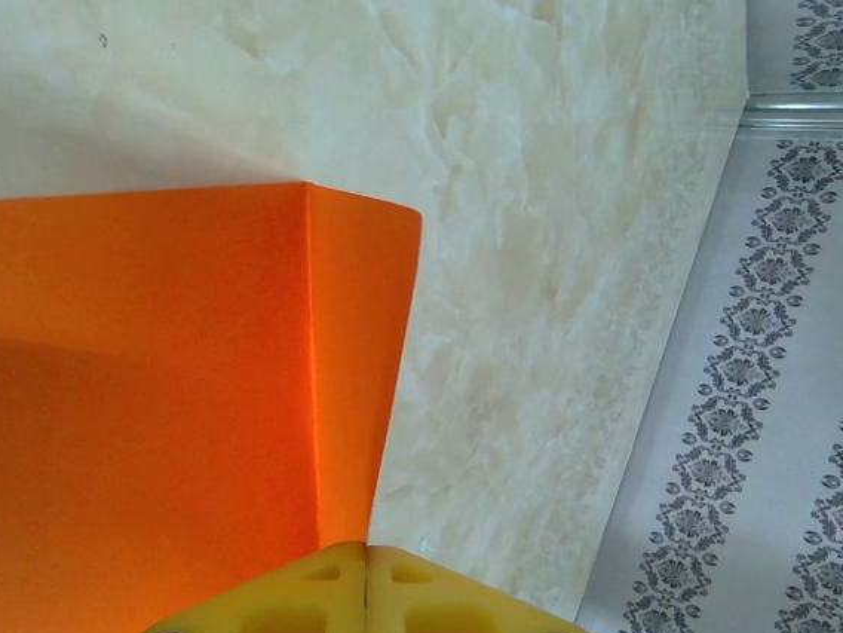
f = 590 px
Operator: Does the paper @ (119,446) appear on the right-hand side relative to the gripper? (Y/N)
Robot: N.
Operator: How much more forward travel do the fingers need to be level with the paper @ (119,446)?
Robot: 0.034 metres.
